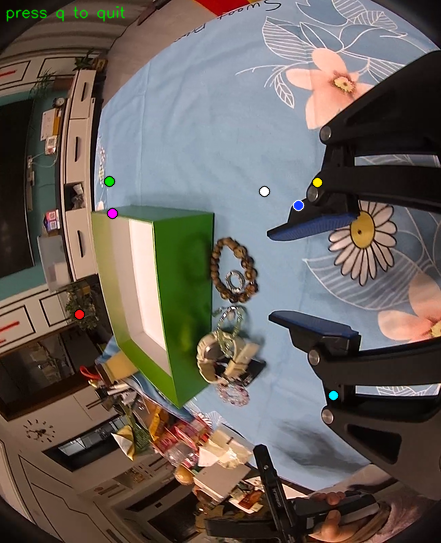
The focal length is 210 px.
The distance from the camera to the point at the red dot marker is 164.0 cm.
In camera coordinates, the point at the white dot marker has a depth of 16.8 cm.
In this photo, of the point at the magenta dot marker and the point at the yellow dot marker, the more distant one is the point at the magenta dot marker.
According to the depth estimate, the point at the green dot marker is 36.7 cm from the camera.
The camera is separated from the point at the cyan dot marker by 6.5 cm.
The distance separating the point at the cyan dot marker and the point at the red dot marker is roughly 212.9 cm.
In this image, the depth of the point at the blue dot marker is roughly 8.7 cm.
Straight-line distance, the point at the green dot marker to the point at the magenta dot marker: 22.1 cm.
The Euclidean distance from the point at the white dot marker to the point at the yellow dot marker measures 10.4 cm.
